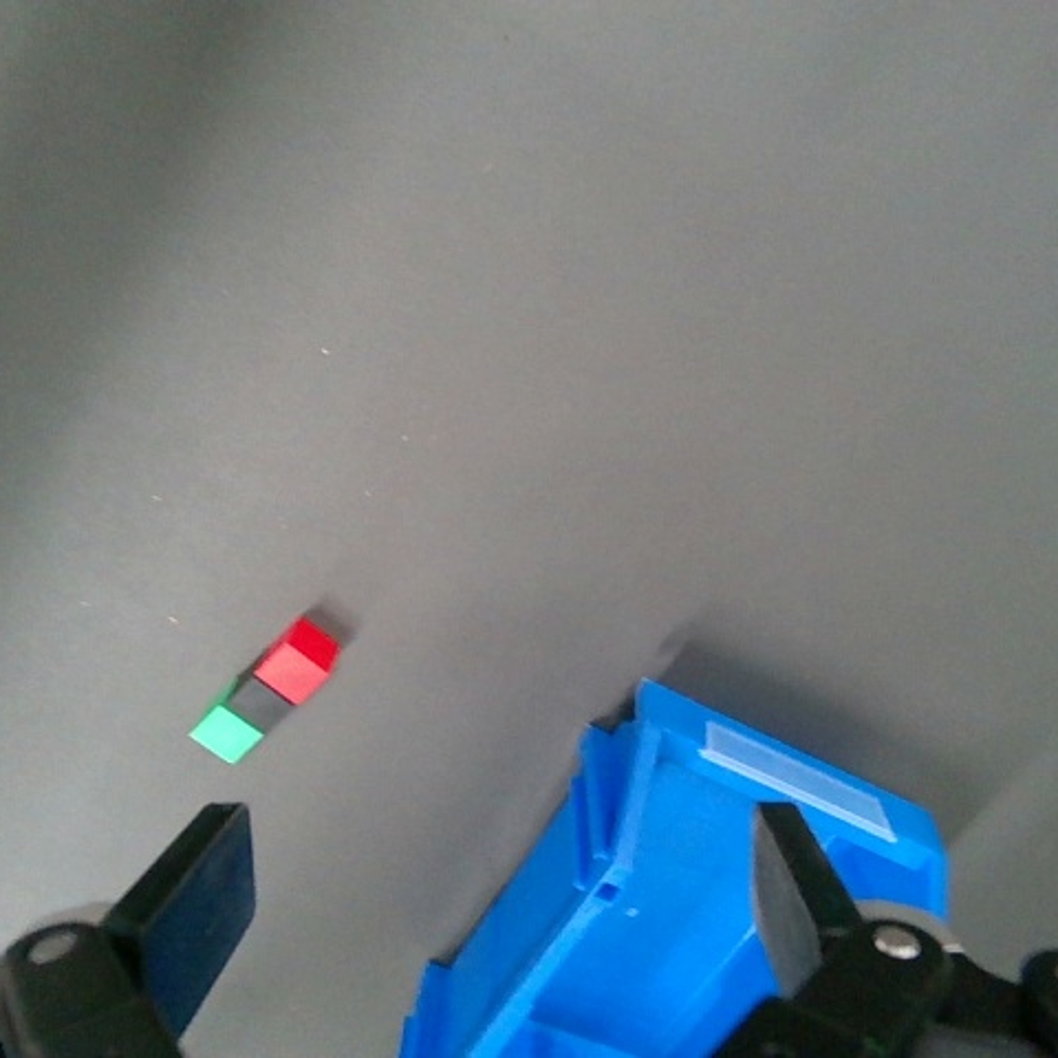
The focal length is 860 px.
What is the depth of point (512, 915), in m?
0.64
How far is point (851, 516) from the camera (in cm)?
57.0
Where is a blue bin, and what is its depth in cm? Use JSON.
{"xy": [616, 948], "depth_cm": 71.9}
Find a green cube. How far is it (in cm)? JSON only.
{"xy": [219, 732], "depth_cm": 57.5}
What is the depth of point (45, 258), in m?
0.48
